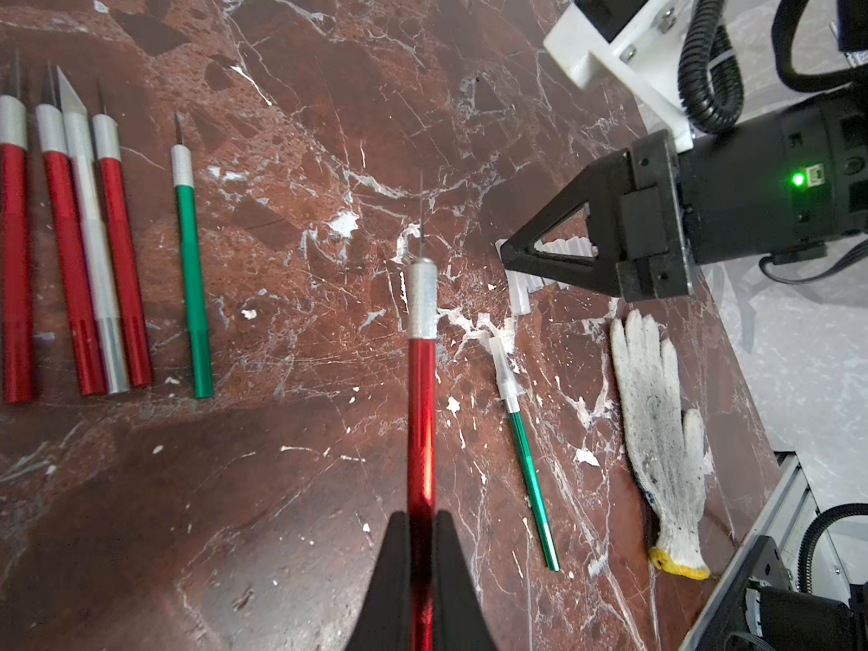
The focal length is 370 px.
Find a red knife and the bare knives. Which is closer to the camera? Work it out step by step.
Red knife: pixel (420, 406), depth ≈ 9.7 cm
Bare knives: pixel (14, 270), depth ≈ 13.2 cm
Depths: 9.7 < 13.2
Closer: red knife
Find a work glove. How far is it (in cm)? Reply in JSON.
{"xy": [657, 429], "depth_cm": 34.1}
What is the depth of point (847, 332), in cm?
48.3
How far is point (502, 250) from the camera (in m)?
0.239
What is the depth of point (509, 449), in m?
0.244
